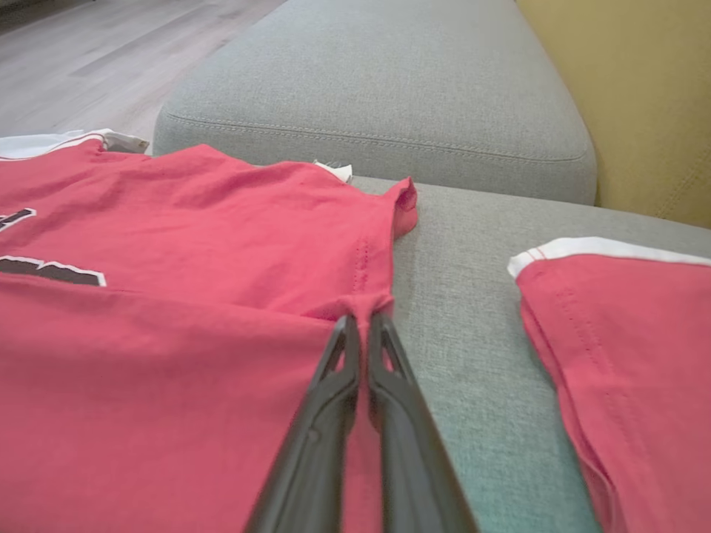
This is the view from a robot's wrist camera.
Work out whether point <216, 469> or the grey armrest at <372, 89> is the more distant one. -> Farther: the grey armrest at <372, 89>
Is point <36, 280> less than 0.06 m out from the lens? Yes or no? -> No.
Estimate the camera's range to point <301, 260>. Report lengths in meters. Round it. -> It's about 0.18 m away.
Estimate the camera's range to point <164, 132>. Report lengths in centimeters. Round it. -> Point <164, 132> sits about 44 cm away.
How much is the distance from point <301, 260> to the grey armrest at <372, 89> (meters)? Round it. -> Straight line: 0.33 m.
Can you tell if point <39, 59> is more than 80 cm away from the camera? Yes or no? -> Yes.
